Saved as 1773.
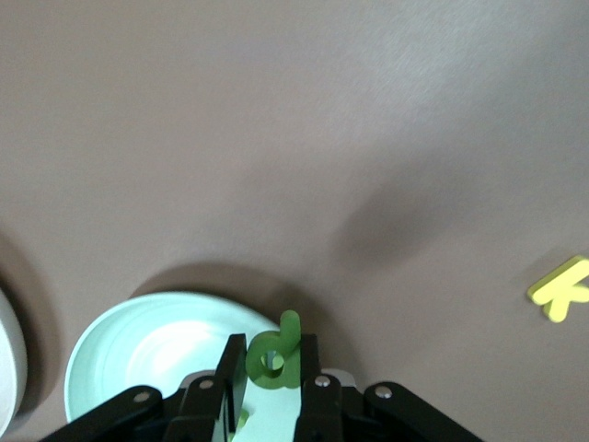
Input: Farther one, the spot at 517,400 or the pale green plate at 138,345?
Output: The pale green plate at 138,345.
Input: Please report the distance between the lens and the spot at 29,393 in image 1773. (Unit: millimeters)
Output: Around 294 millimetres.
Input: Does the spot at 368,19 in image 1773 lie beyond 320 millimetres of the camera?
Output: No.
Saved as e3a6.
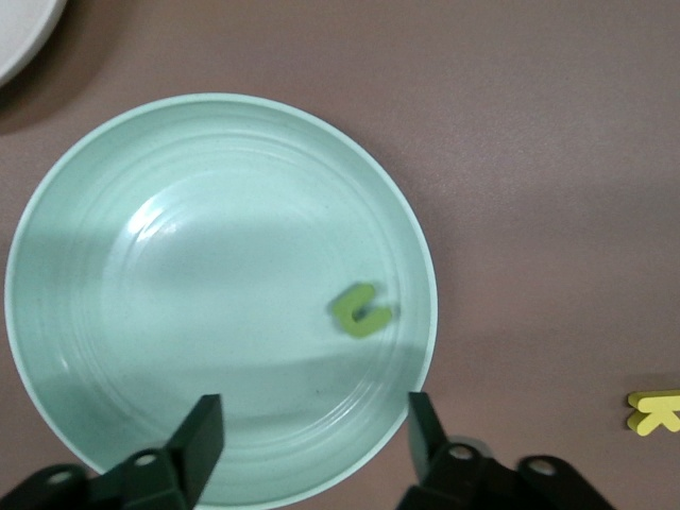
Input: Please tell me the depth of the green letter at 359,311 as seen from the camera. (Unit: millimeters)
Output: Around 208 millimetres.
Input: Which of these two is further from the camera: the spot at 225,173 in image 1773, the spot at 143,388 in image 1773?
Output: The spot at 225,173 in image 1773.
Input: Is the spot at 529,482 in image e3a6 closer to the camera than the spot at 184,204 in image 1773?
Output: Yes.
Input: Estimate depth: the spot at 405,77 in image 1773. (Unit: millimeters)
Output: Around 189 millimetres.
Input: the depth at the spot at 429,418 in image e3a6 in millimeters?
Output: Around 130 millimetres.
